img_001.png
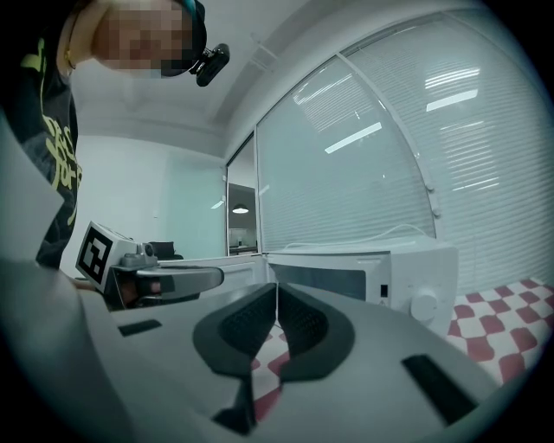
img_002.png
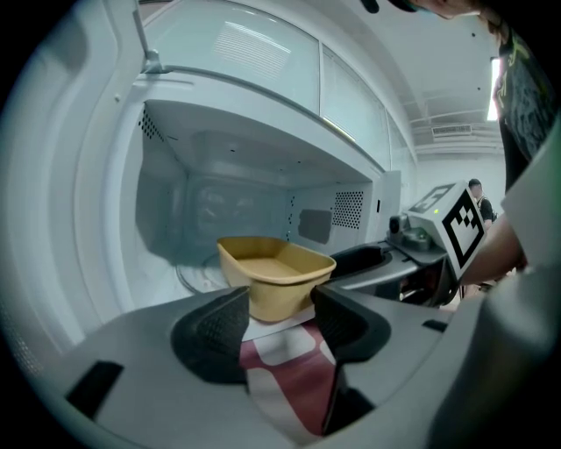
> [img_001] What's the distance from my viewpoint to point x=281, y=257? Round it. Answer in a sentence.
The scene depth at point x=281, y=257 is 0.3 m.
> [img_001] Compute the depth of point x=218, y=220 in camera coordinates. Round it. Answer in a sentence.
By my estimate, point x=218, y=220 is 1.7 m from the camera.
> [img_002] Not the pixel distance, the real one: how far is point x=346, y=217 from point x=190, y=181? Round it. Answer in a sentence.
The distance from point x=346, y=217 to point x=190, y=181 is 0.3 m.
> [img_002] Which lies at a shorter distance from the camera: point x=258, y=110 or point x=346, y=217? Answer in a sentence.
Between point x=258, y=110 and point x=346, y=217, the one that comes first in depth is point x=258, y=110.
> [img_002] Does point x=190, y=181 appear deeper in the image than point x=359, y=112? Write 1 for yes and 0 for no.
0
